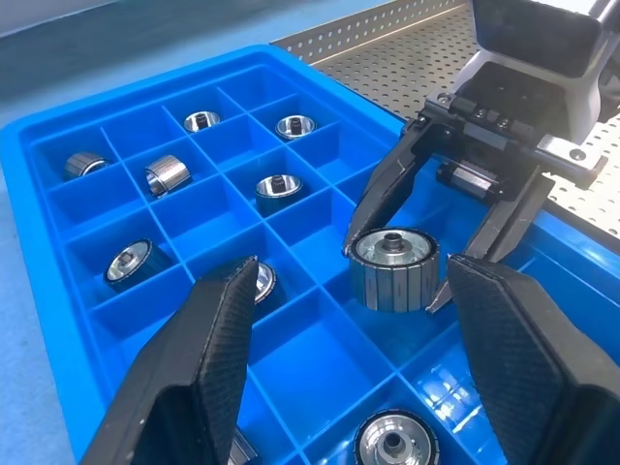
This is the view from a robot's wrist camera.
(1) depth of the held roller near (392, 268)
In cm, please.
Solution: 15
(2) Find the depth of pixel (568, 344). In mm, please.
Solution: 63
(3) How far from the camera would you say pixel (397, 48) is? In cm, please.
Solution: 48
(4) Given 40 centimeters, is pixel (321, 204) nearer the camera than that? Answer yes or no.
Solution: yes
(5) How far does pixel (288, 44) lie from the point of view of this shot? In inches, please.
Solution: 17
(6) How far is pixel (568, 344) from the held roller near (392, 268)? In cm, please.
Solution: 8
